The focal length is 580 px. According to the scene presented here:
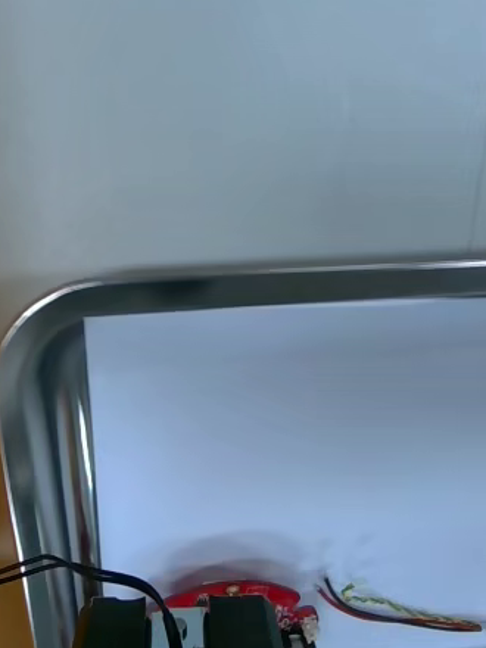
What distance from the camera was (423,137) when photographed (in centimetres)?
21.8

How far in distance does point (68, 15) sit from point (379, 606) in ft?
0.95

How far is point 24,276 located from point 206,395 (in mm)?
83

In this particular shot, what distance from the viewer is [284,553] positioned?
0.27m

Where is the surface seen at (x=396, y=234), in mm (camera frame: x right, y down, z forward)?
(58, -34, 228)

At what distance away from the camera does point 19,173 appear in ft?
0.62

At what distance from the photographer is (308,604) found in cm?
28.2

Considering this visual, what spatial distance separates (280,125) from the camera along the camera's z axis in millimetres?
204

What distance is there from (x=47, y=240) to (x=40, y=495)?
9.2 cm

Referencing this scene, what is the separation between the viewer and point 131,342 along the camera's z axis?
21.3 centimetres

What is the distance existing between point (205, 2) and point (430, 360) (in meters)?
0.16

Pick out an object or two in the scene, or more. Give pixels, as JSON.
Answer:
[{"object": "thin black cable", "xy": [22, 573]}]

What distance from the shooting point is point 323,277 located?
19.6 centimetres

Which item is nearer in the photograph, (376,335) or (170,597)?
(376,335)

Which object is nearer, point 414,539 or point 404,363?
point 404,363

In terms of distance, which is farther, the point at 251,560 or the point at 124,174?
the point at 251,560

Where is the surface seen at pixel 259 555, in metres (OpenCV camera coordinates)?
(0.008, 0.107, 0.265)

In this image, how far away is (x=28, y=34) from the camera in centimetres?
17.6
